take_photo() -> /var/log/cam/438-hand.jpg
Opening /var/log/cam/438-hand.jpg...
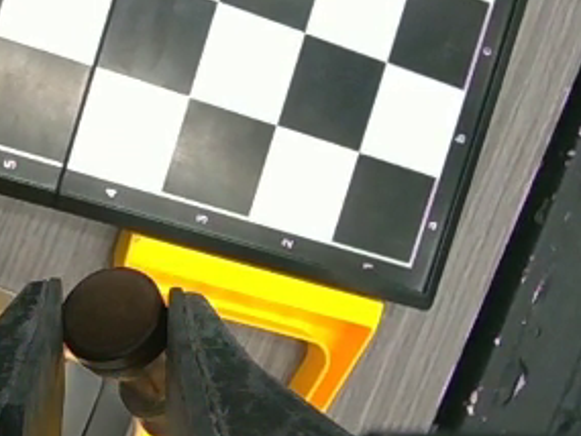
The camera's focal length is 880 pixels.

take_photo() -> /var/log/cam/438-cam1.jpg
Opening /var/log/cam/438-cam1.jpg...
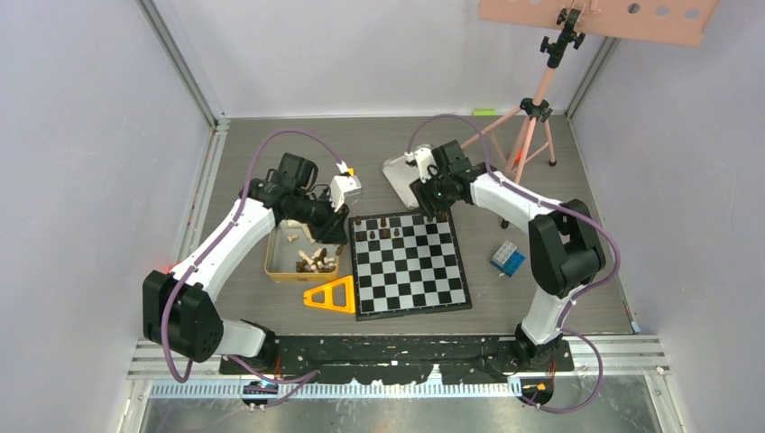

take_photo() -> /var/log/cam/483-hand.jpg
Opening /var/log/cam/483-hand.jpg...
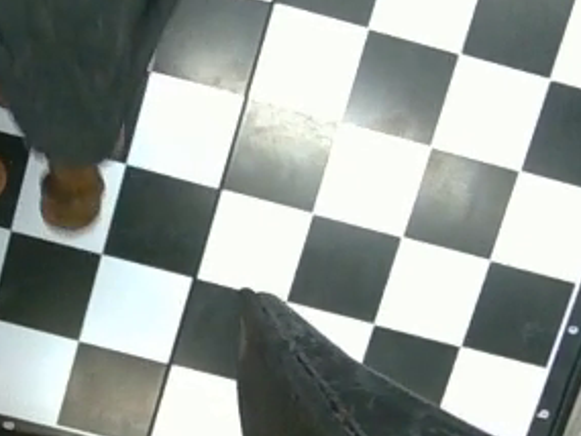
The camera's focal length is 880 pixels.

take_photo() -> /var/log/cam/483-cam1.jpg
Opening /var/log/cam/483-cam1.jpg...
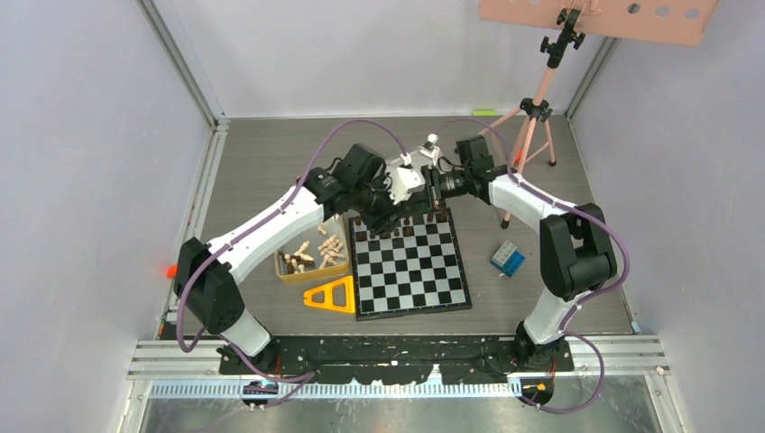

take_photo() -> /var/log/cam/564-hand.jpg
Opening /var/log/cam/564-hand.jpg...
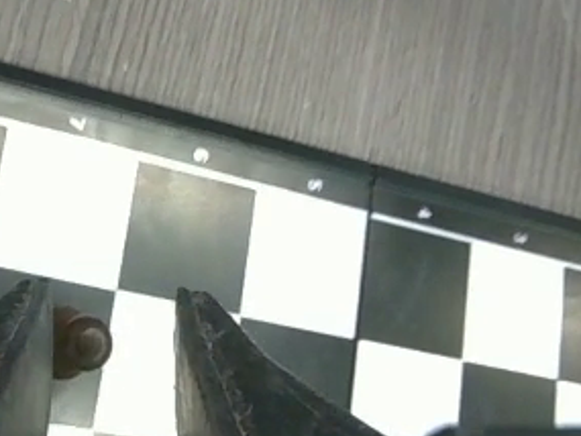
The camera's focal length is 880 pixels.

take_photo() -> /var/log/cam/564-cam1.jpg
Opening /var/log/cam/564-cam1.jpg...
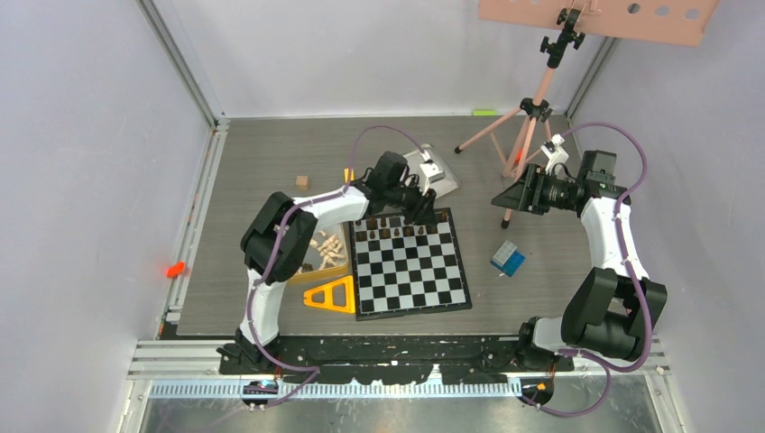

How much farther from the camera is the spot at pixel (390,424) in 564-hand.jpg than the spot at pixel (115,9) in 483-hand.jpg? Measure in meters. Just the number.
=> 0.112
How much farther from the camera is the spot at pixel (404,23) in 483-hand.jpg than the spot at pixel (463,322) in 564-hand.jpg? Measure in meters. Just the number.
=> 0.053
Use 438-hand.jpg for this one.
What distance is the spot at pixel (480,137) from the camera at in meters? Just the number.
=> 0.326
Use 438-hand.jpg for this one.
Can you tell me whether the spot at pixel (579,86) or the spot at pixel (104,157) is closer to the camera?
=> spot at pixel (104,157)
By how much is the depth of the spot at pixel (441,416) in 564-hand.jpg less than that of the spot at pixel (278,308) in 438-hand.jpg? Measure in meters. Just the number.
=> 0.068
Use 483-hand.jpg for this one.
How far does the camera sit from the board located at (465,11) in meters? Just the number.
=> 0.301
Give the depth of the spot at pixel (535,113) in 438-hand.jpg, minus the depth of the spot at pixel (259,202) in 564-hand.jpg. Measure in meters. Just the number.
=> 0.135
